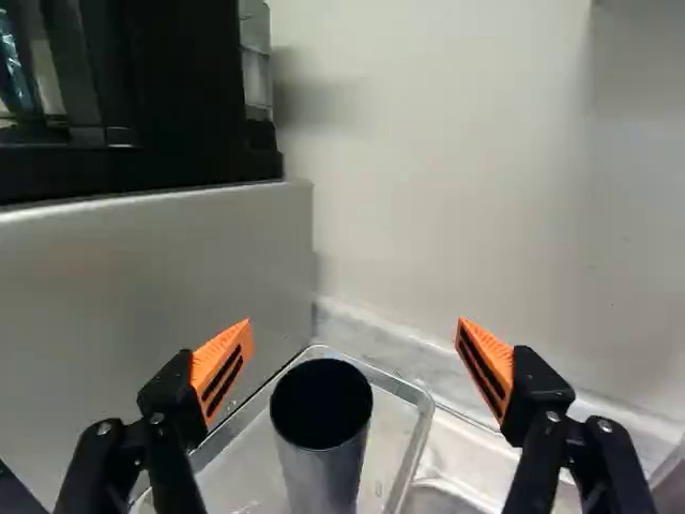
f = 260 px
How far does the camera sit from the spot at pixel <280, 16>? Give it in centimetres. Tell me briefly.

Looks like 38.0 centimetres.

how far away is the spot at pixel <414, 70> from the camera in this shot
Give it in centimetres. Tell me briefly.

Somewhere near 31.9 centimetres.

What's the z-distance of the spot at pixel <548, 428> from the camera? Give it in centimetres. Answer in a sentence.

It's about 9.8 centimetres away.

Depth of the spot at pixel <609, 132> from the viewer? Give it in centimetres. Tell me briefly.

25.2 centimetres, roughly.

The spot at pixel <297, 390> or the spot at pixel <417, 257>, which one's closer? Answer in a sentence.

The spot at pixel <297, 390> is closest.

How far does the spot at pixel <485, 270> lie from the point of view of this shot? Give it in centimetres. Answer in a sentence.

The camera is 35.5 centimetres from the spot at pixel <485, 270>.

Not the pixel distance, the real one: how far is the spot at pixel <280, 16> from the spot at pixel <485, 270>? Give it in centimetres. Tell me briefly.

About 48.5 centimetres apart.

